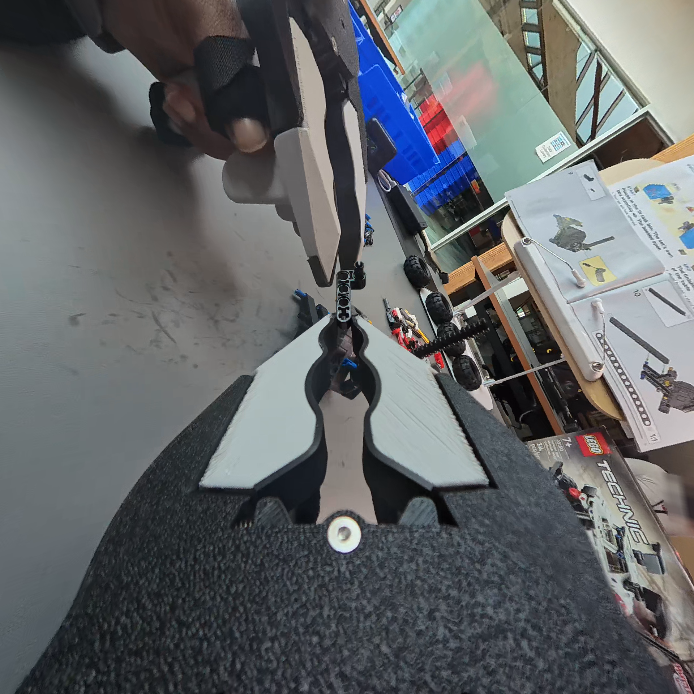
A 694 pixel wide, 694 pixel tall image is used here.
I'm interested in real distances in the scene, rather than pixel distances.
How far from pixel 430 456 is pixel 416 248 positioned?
59.9cm

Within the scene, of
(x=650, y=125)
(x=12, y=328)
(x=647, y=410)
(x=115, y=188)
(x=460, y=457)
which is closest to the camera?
(x=460, y=457)

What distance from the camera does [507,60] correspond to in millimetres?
3751

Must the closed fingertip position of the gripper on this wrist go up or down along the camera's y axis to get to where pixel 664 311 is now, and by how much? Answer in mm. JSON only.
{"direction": "up", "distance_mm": 30}

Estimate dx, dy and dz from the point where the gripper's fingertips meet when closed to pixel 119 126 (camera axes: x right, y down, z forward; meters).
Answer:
(-0.135, -0.117, 0.020)

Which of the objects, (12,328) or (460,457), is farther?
(12,328)

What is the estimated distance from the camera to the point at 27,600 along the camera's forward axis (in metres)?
0.083

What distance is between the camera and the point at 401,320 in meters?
0.369

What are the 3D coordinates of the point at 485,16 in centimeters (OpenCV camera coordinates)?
(186.3, -446.0, 392.4)

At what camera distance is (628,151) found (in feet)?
10.434

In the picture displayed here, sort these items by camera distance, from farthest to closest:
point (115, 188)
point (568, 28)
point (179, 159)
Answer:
1. point (568, 28)
2. point (179, 159)
3. point (115, 188)

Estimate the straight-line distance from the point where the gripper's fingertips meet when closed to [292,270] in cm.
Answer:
11.6

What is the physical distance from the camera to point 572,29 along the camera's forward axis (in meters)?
3.316

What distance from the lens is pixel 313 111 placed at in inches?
4.99

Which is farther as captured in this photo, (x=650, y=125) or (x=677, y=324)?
(x=650, y=125)

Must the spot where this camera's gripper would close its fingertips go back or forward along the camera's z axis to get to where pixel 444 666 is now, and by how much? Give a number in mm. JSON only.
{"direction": "back", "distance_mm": 114}

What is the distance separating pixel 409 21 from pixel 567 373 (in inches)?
230.70

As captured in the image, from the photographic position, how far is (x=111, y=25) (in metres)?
0.143

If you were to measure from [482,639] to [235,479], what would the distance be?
5.1 cm

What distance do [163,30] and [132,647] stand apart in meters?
0.222

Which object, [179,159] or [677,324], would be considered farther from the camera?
[677,324]

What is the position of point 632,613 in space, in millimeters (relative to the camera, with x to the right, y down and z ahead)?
(286, 267, 291)

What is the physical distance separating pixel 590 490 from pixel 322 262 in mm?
442

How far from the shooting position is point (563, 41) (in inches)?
136.06

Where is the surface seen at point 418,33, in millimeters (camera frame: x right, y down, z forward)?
(1100, -4839, 4489)

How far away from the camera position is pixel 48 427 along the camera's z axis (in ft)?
0.330

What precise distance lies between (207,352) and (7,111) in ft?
0.444
